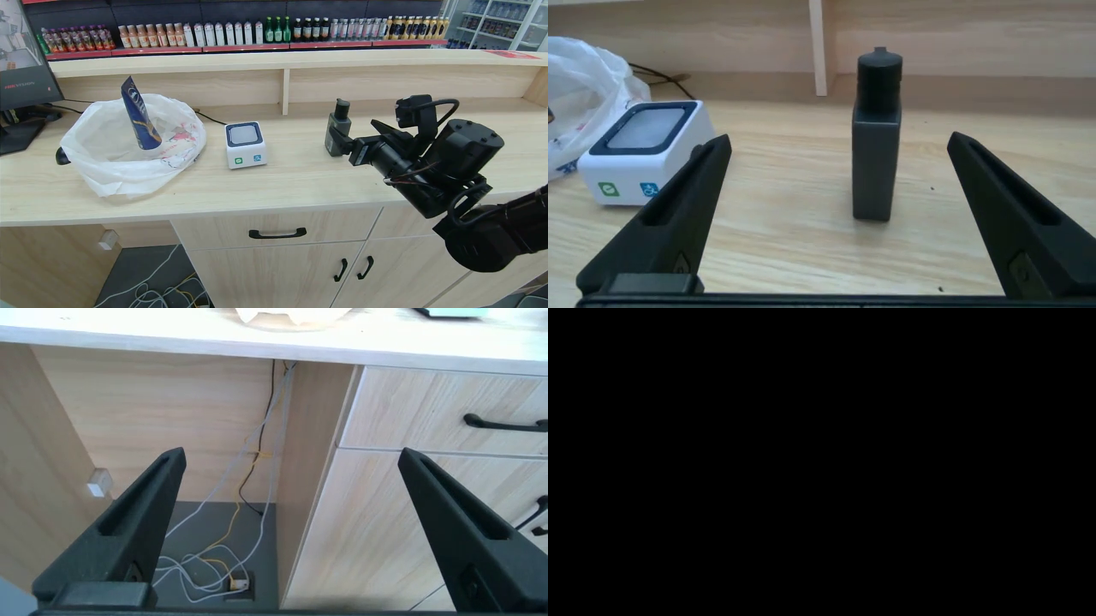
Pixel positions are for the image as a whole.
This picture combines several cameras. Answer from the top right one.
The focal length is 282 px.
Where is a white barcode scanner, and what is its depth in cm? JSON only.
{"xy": [643, 150], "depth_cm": 27.6}
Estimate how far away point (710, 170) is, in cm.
10.3
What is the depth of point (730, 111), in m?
0.462
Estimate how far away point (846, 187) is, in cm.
29.7
